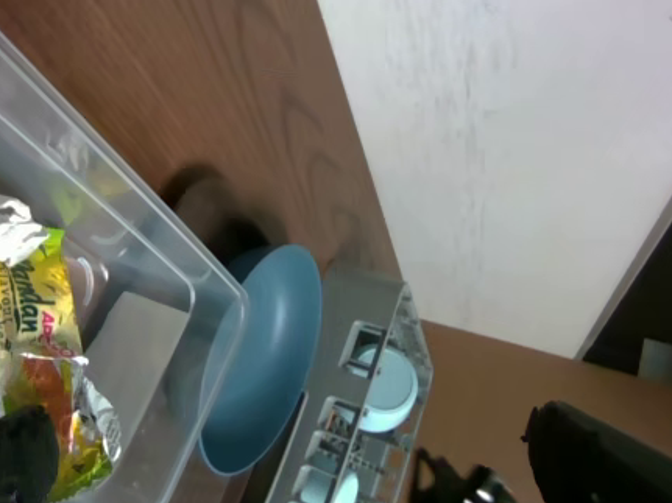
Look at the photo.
d(the surface at (473,444), the surface at (403,151)) = 73.6 centimeters
distance from camera to the surface at (220,256) = 41.7 centimeters
depth reading for the surface at (473,444) = 111.7 centimeters
closest between the surface at (233,335) and the surface at (449,326) = The surface at (233,335)
the surface at (289,497) z-depth = 54.6 centimeters
camera depth of the surface at (368,112) = 61.6 centimeters
depth to the surface at (403,151) = 66.7 centimeters
